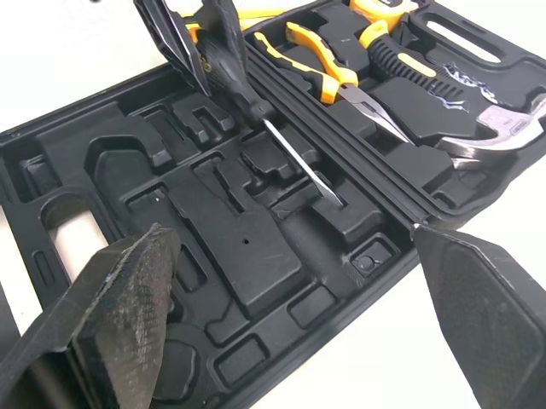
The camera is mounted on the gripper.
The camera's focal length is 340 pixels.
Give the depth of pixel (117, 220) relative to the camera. 0.199 metres from the camera.
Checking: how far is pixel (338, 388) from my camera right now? 0.162 metres, roughly.
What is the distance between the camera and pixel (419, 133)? It's 0.223 metres away.
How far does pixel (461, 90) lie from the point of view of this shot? I'd estimate 0.244 metres.
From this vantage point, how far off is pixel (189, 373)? The depth is 0.156 metres.
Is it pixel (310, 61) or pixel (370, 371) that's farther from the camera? Pixel (310, 61) is the farther one.
